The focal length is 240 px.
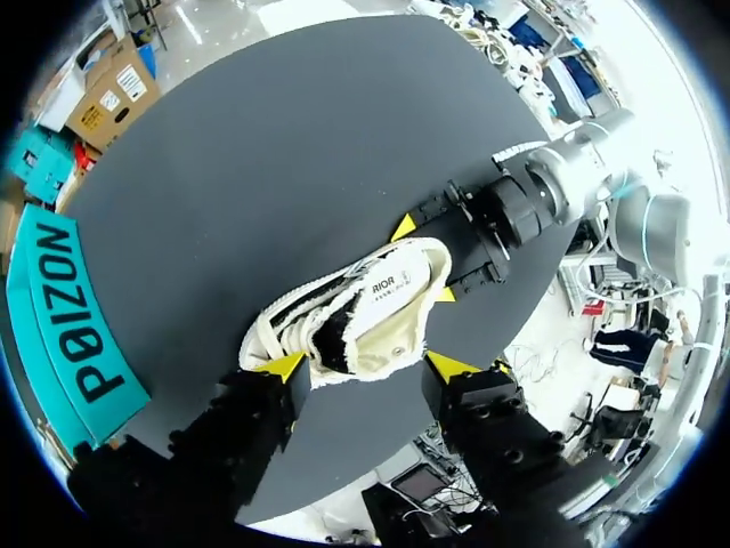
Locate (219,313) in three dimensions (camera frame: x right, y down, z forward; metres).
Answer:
(-0.175, 0.052, 0.244)

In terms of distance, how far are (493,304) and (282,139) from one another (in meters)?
0.379

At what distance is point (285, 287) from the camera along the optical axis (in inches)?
10.40

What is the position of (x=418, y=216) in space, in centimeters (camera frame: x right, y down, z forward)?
(5.9, -6.2, 27.2)

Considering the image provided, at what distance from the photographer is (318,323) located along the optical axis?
18.5 centimetres

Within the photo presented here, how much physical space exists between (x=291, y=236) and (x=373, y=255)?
0.318 feet

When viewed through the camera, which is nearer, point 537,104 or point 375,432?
point 375,432

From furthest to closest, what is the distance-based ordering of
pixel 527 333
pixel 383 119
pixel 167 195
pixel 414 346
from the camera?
pixel 527 333 → pixel 383 119 → pixel 167 195 → pixel 414 346

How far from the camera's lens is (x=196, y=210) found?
0.787 feet

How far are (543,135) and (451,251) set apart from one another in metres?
0.446

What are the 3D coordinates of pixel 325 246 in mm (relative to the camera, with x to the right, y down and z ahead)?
(-48, -27, 276)

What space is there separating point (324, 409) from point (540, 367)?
1.850m

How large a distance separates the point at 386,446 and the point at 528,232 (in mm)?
334

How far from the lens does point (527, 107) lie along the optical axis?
1.306 ft

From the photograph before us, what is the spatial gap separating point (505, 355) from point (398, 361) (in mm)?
1463

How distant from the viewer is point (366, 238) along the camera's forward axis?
0.287 metres

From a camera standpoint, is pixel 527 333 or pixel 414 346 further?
pixel 527 333

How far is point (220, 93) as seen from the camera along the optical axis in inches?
9.61

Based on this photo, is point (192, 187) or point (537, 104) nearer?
point (192, 187)

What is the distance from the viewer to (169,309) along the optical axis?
226mm

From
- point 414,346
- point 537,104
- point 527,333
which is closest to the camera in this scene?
point 414,346

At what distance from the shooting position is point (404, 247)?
257 millimetres

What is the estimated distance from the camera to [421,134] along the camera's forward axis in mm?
313
